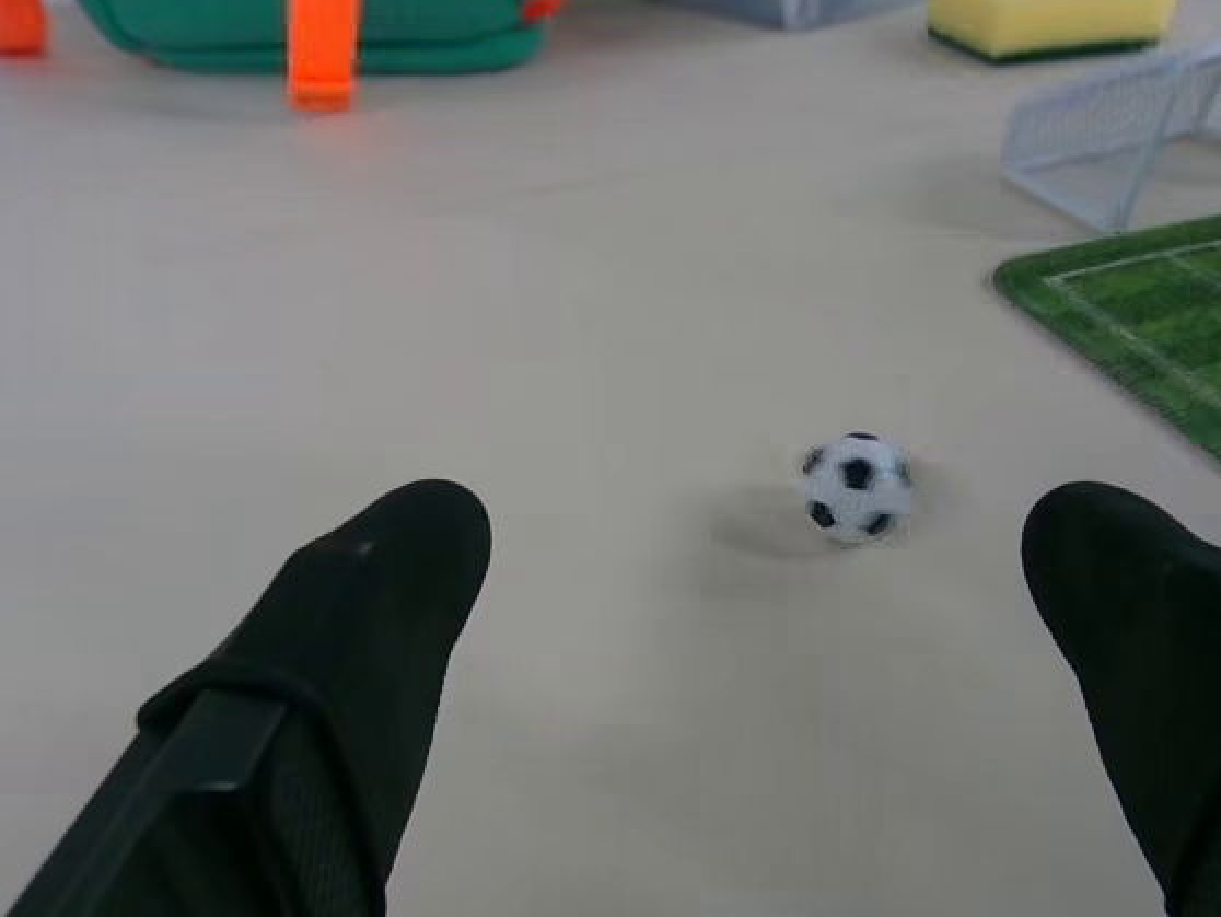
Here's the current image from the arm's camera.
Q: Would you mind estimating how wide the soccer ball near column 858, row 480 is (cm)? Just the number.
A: 2.1
